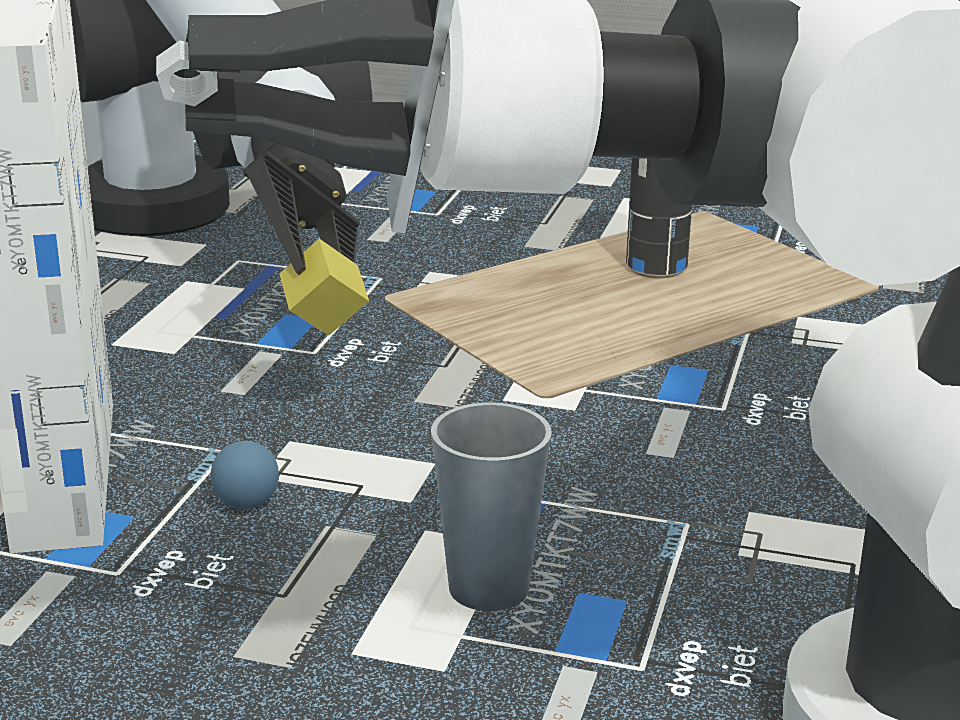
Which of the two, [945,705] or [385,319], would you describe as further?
[385,319]

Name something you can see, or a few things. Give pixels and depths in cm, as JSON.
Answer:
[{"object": "ball", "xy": [244, 474], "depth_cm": 94.8}, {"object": "block", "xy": [324, 288], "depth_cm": 99.6}]

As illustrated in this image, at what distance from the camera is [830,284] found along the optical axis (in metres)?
1.302

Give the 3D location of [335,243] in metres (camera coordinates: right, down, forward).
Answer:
(-0.101, -0.081, 1.076)

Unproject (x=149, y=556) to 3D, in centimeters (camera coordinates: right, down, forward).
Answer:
(-19.8, 11.8, 92.4)

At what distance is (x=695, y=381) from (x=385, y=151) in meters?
0.609

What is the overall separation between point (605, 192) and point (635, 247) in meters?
0.215

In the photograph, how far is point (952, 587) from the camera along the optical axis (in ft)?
2.194

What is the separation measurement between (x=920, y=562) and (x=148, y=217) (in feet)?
2.922

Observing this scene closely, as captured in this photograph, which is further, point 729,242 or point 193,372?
point 729,242

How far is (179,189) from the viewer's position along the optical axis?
4.597 ft

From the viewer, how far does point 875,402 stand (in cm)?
70.0

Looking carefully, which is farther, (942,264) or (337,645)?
(337,645)

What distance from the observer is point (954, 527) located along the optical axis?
654mm

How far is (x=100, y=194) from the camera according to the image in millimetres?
1387

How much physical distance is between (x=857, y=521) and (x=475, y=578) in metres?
0.261

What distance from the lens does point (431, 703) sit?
803 mm

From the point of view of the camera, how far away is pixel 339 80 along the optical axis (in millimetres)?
1169
